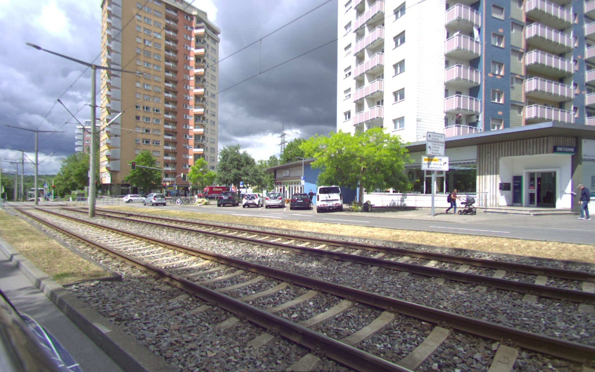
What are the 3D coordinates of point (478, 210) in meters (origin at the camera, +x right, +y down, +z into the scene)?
(11.73, 1.53, 19.50)

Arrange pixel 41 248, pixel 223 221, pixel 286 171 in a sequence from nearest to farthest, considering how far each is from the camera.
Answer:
1. pixel 41 248
2. pixel 223 221
3. pixel 286 171

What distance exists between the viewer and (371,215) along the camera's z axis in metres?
19.3

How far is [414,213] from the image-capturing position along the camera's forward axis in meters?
19.5

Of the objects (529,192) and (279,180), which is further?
(279,180)

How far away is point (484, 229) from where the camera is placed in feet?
38.9

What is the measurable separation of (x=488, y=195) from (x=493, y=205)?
26.3 inches

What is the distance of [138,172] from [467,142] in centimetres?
6483

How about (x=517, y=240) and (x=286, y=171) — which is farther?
(x=286, y=171)

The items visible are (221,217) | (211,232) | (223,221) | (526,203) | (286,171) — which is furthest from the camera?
(286,171)

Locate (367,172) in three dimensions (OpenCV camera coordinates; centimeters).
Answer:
(538, -88, 2234)

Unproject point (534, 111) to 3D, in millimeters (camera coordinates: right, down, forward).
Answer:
(24832, -7394, 31822)

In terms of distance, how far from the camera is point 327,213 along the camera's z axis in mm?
21672

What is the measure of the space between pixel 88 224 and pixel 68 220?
431 cm

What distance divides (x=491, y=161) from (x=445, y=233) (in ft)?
44.2

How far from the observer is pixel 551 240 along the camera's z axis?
318 inches

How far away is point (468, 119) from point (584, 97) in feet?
61.2

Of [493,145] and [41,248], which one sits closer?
[41,248]

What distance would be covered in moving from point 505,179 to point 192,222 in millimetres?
19445

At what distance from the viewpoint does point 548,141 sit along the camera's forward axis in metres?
17.5

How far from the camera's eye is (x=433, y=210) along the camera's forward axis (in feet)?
70.1

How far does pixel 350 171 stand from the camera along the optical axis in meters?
21.9

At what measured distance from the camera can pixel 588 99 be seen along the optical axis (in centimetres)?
3698
